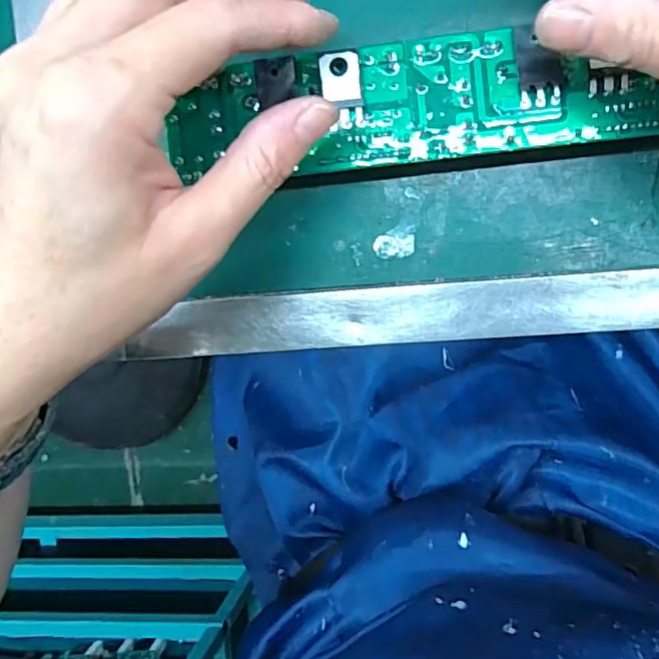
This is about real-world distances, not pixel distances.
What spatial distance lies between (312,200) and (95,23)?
0.363ft

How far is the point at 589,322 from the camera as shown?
216mm

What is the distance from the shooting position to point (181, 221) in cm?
16.1

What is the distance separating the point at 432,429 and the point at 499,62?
21.1 cm

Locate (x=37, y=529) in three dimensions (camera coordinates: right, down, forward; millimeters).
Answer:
(-531, 361, 1179)

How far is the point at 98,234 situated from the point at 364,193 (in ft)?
0.383

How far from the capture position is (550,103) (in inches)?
7.31

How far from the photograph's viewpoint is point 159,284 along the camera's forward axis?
164 mm

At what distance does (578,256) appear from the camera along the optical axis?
21.8 cm

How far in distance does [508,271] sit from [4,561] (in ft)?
0.818

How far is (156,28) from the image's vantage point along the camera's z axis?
14.1 centimetres

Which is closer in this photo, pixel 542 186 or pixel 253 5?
pixel 253 5

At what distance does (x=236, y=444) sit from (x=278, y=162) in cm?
29.6

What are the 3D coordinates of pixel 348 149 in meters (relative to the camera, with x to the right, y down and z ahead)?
(0.007, -0.068, 0.205)

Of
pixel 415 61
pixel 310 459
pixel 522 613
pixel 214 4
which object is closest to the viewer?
pixel 214 4

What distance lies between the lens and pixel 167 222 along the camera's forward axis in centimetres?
16.0

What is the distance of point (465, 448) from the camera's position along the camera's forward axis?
0.315 meters

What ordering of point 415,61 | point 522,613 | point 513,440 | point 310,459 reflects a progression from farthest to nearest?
point 310,459 → point 513,440 → point 522,613 → point 415,61

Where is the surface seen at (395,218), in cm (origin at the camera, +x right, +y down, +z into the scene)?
(2.8, -4.8, 23.4)

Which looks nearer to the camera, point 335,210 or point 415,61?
point 415,61

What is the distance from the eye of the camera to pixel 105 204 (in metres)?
0.148

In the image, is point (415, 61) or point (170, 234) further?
point (415, 61)

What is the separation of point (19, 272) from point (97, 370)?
976mm
